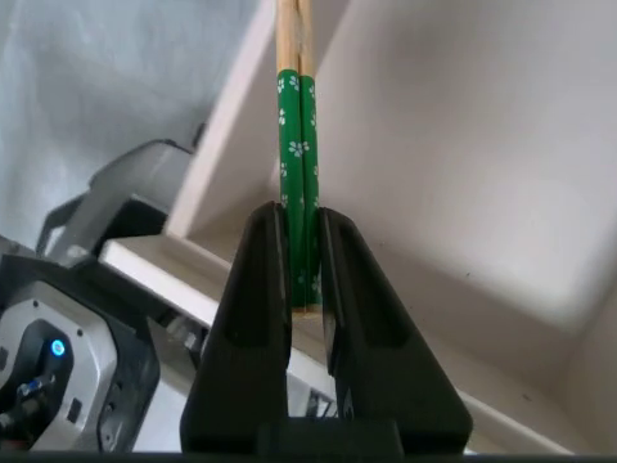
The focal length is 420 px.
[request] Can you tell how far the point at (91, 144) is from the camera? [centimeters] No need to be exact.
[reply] around 96cm
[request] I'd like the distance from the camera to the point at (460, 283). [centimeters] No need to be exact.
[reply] around 42cm
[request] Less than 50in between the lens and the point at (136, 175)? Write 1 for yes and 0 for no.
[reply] 1
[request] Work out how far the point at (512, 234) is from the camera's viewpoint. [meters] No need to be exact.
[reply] around 0.41m
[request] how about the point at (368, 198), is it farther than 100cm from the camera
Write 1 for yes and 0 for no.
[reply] 0
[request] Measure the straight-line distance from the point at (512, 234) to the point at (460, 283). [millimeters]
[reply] around 65mm
